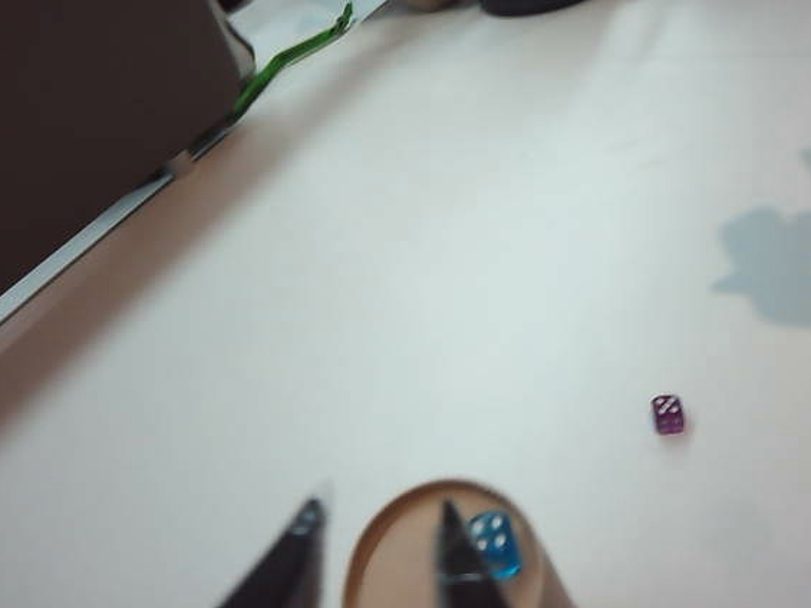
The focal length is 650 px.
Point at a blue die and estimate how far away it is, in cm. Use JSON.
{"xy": [490, 528], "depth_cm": 16.6}
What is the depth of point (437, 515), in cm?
18.1
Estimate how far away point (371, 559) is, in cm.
17.6
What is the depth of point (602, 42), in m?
0.58
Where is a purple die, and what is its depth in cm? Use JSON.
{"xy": [668, 407], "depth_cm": 27.8}
